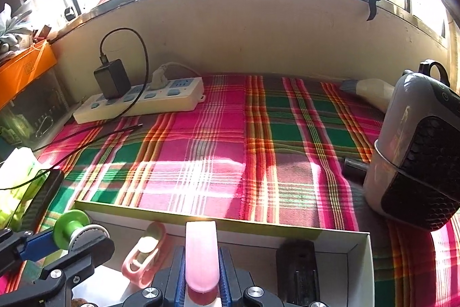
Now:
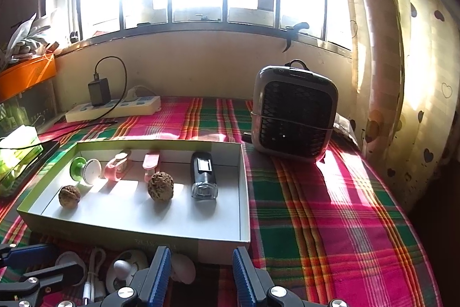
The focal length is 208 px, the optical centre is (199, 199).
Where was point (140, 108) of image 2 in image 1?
[174, 102]
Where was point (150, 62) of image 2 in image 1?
[180, 28]
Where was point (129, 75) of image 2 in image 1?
[151, 51]
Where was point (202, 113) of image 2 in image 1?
[270, 106]
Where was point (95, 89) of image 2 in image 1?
[105, 77]
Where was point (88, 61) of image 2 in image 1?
[94, 38]
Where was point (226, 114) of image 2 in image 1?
[305, 109]
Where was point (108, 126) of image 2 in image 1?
[129, 134]
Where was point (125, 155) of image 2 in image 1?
[155, 243]
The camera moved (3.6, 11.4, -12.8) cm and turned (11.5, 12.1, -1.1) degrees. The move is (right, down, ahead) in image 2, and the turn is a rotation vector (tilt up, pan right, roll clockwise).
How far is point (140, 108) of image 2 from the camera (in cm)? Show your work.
Match in image 1: (174, 102)
Lens distortion: too large to triangulate
Estimated depth: about 41.2 cm
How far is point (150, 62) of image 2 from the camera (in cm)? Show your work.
Match in image 1: (180, 28)
Lens distortion: too large to triangulate
Estimated depth: about 45.8 cm
